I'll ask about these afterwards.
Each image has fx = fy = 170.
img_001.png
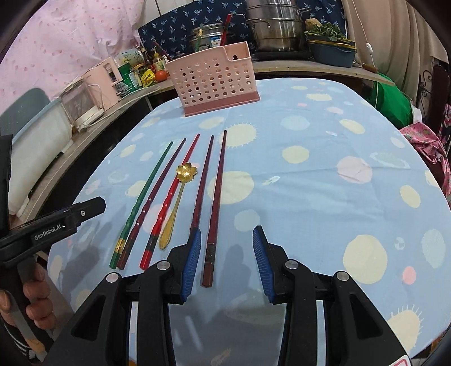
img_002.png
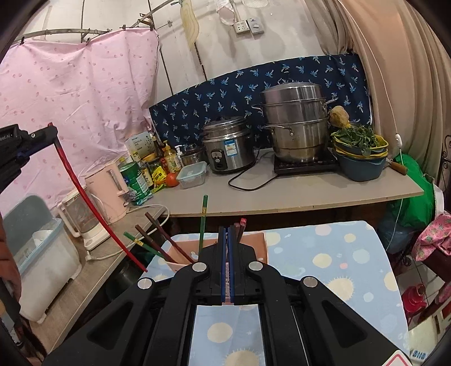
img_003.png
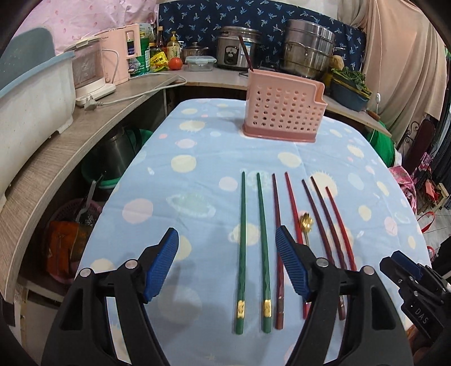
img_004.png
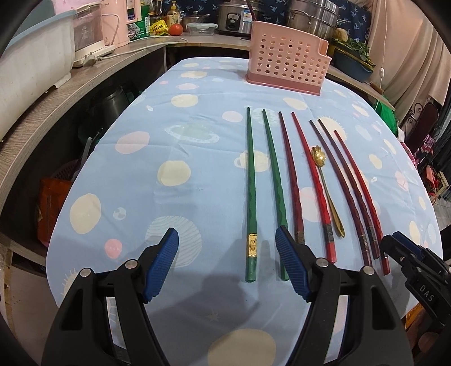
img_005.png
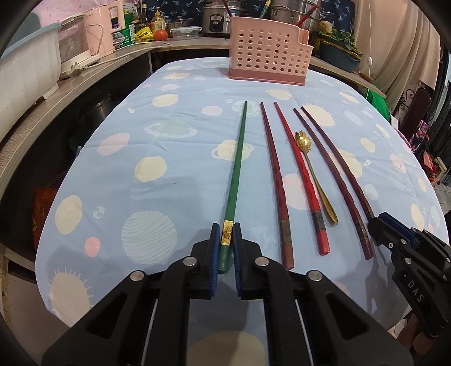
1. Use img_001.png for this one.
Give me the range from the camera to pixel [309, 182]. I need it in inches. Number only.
6.9
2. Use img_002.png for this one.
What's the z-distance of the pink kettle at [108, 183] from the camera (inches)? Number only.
25.2
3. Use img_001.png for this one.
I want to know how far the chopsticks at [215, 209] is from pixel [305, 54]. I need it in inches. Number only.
33.6
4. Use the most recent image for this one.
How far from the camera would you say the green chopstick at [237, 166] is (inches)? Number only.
6.6
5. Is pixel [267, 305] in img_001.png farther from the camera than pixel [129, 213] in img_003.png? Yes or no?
No
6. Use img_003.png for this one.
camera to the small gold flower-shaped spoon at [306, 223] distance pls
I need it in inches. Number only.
8.5
